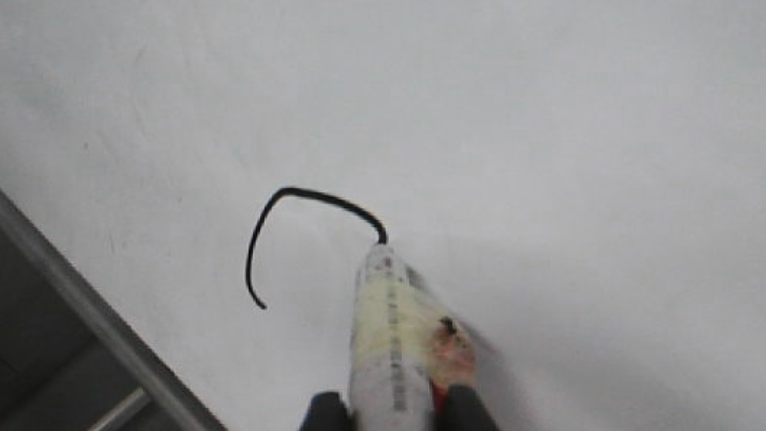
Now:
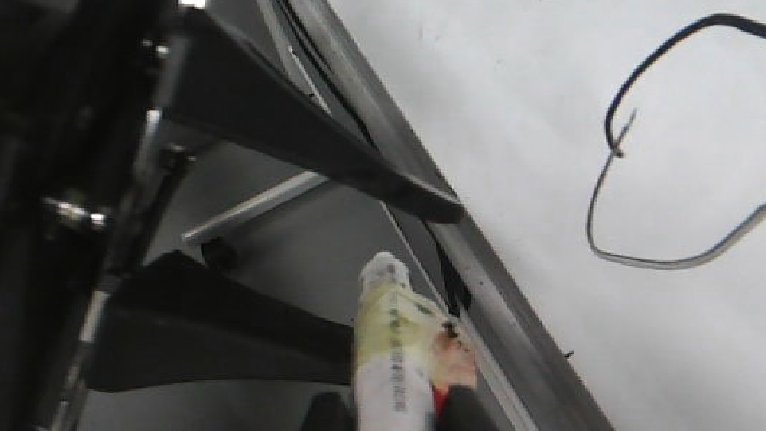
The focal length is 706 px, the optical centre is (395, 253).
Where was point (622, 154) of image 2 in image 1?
[264, 305]
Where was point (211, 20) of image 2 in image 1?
moved
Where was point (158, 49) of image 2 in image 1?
out of view
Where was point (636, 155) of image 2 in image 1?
[273, 304]
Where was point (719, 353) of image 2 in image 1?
out of view
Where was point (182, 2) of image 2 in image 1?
out of view
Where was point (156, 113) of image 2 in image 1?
moved
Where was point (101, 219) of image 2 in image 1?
out of view
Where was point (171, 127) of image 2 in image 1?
moved
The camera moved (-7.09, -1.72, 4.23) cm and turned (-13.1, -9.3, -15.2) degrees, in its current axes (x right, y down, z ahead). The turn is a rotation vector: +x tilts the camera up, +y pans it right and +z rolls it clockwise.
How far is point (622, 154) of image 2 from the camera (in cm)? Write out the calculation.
Match in image 1: (264, 305)
Lens distortion: small
Without the rotation = (264, 305) rotated by (13.1, 9.3, 15.2) degrees = (391, 124)
Shift in x = 391 - 622 = -231 px
Pixels from centre = 391 - 395 = -4 px
Depth = (focal length * move right - pixels from centre * move ahead) / shift = (706 * (-7.09) - (-4) * 4.23) / (-231) = (-5005.54 - (-16.92)) / (-231) = -4988.62 / (-231) = 21.6 cm
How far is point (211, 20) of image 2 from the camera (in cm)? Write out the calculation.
Match in image 1: it moved, so can't triangulate
Depth ≈ 14.3 cm
